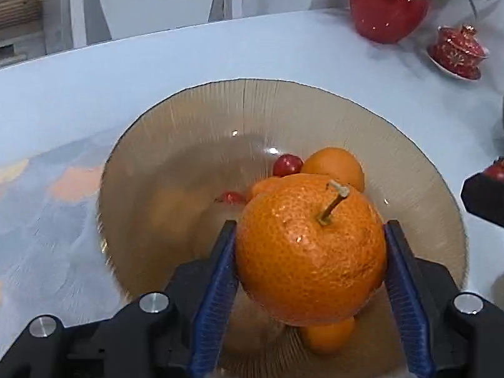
width of the large stemmed orange citrus fruit in scene: 0.041 meters.
distance from camera to the large stemmed orange citrus fruit: 0.092 meters.
